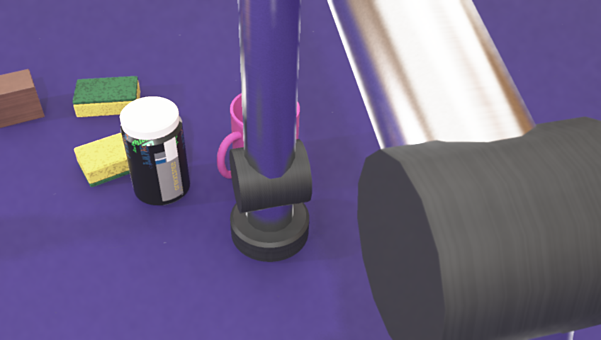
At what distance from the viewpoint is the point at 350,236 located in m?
0.754

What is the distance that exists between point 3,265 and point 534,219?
681mm

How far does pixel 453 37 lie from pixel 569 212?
7.8 cm

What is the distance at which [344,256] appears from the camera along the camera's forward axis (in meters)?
0.730

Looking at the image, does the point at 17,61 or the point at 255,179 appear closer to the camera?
the point at 255,179

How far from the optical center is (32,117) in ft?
2.950

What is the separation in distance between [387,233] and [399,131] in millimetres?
39

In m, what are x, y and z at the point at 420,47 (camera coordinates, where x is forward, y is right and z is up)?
(0.221, 0.045, 0.045)

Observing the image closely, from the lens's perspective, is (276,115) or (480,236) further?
(276,115)

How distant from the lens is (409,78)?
219mm

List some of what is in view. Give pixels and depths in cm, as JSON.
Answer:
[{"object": "sponge", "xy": [105, 95], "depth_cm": 90.2}]

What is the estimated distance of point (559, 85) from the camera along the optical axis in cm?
101.6

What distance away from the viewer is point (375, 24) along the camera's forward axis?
0.772 ft

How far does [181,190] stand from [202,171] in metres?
0.063

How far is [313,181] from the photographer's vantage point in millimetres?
825

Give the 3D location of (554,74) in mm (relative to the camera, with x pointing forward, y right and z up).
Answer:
(1039, 444, 167)

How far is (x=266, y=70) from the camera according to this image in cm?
55.1

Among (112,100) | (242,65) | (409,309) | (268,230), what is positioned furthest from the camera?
(112,100)
